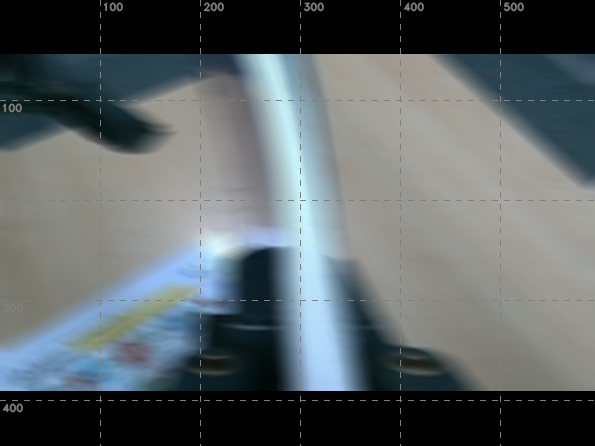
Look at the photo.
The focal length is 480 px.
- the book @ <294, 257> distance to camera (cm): 7.4
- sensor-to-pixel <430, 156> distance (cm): 47.3
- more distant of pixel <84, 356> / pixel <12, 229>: pixel <12, 229>
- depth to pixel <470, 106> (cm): 51.5
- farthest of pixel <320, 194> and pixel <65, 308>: pixel <65, 308>
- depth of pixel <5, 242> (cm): 38.4
